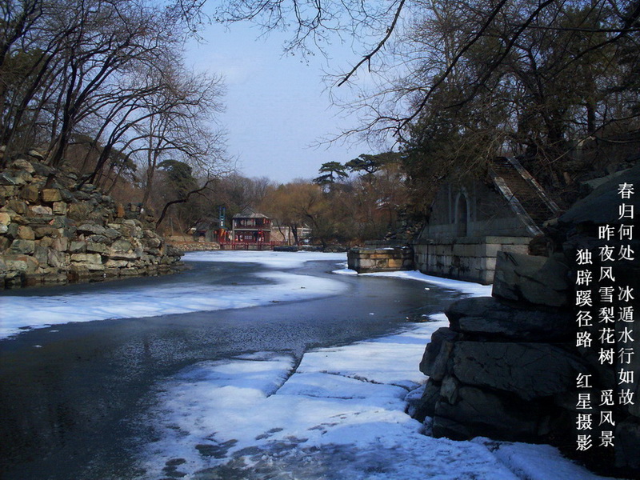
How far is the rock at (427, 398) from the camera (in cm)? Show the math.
Edge pixels: (435, 382), (420, 422)
Real size ≈ 32.0 cm
Size in the image = √((435 − 420)² + (422 − 382)²) = 43 px
Focal length ≈ 500 px
Depth = focal length × real size / size in the image = 500 × 32.0 / 43 = 372.1 cm
